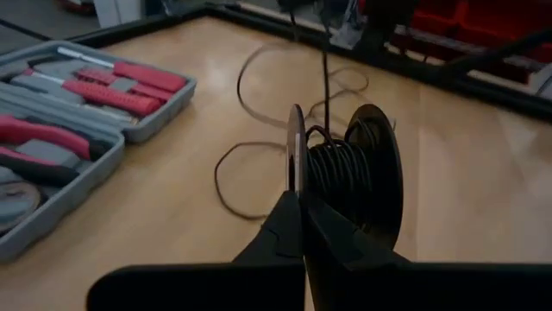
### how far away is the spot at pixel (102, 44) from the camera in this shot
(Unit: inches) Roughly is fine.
16

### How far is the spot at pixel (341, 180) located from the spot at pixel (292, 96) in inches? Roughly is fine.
12

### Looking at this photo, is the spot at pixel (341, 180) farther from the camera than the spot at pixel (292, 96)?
No.

